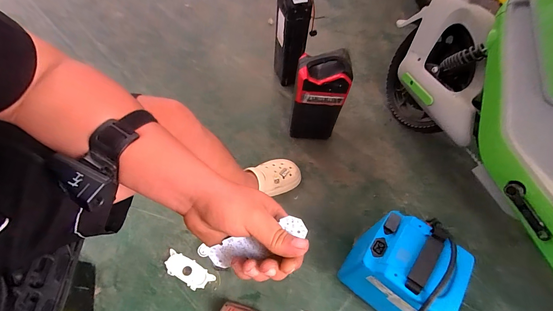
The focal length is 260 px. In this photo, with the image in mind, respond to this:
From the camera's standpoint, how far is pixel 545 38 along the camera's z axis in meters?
1.20

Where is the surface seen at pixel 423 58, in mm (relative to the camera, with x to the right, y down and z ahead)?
(466, -308, 817)

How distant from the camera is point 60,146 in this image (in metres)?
0.28

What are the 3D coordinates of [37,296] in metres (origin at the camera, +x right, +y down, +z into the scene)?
(-0.405, 0.238, 0.435)

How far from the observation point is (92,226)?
39.6 cm

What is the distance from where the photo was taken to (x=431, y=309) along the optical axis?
472mm

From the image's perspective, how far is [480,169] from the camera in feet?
2.29

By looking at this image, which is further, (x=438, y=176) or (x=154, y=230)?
(x=438, y=176)

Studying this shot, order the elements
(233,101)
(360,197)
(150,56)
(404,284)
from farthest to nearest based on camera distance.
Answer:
(150,56) → (233,101) → (360,197) → (404,284)

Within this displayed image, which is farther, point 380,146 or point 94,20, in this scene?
point 94,20

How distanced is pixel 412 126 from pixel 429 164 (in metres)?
0.15

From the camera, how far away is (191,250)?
2.459 ft

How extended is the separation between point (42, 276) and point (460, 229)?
1.05 metres

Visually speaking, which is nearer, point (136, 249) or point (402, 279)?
point (402, 279)

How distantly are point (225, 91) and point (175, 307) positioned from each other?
2.606ft

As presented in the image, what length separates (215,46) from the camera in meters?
1.24

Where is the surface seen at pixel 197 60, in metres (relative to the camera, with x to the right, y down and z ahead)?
(-0.360, -0.431, 1.172)

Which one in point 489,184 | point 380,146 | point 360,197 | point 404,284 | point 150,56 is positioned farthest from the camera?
point 150,56

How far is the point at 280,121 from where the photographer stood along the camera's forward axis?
99.8 cm

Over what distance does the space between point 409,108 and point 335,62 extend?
454 mm

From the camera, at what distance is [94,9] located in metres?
1.33

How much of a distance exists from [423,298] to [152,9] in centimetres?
167.6

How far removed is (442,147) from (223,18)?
1.20m
